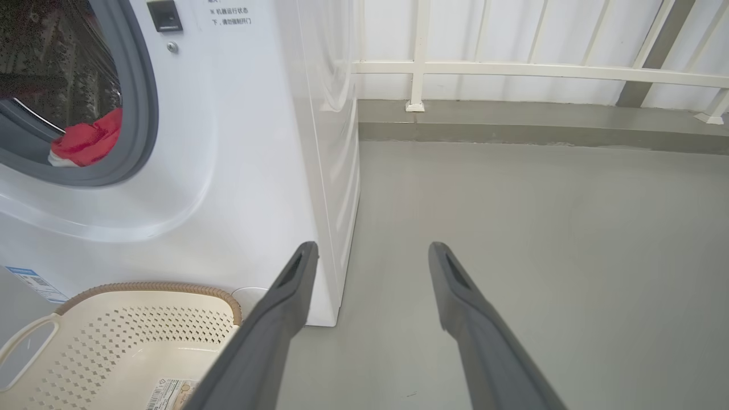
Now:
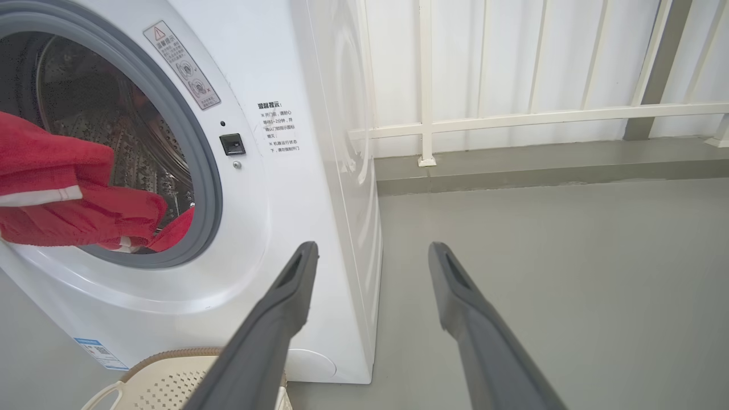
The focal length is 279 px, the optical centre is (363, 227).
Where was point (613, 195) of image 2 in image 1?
[597, 159]
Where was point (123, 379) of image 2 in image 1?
[59, 311]
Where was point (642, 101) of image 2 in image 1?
[644, 64]
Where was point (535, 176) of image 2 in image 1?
[524, 133]
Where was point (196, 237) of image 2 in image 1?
[128, 148]
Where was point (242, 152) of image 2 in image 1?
[178, 28]
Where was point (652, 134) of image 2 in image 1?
[645, 103]
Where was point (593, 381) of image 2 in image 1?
[555, 335]
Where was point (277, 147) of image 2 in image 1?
[221, 17]
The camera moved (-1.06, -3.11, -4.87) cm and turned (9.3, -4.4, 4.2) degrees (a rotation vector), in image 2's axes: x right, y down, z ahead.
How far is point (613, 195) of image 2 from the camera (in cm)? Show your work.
Match in image 1: (597, 159)
Lens distortion: small
Without the rotation = (597, 159) rotated by (-9.3, 4.4, -4.2) degrees = (623, 184)
Shift in y = 184 − 195 = -11 px
Pixels from centre = 184 − 227 = -43 px
Depth = (focal length × move down − pixels from centre × move ahead) / shift = (279 × (-3.11) − (-43) × (-4.87)) / (-11) = (-867.69 − 209.41) / (-11) = -1077.1 / (-11) = 97.9 cm
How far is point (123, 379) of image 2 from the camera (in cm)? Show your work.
Match in image 1: (59, 311)
Lens distortion: too large to triangulate
Depth ≈ 44.6 cm
